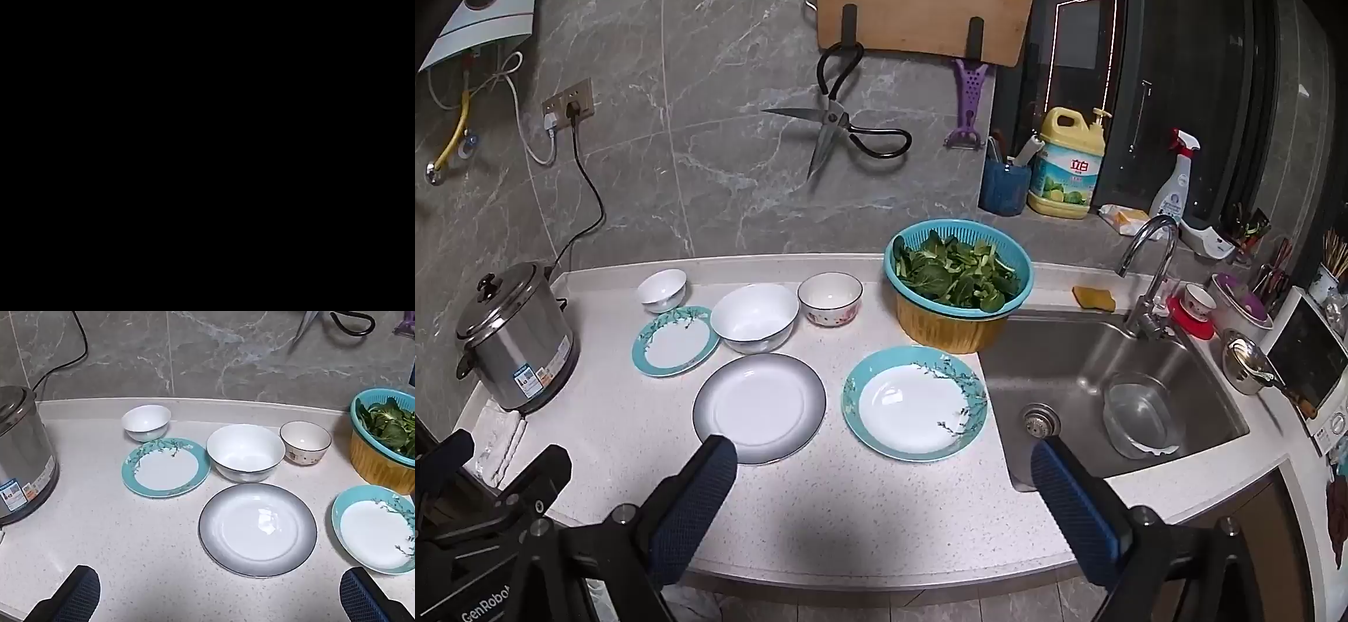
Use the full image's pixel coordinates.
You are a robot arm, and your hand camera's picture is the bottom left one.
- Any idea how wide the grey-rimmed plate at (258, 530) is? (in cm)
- 21.1cm
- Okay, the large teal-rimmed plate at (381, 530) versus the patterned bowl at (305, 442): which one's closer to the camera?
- the large teal-rimmed plate
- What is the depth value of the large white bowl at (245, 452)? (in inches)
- 26.3in
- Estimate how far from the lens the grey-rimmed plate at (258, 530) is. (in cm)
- 51.2cm
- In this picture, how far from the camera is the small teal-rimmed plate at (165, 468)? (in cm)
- 63.1cm
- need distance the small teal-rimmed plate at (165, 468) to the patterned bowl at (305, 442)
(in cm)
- 34.2cm
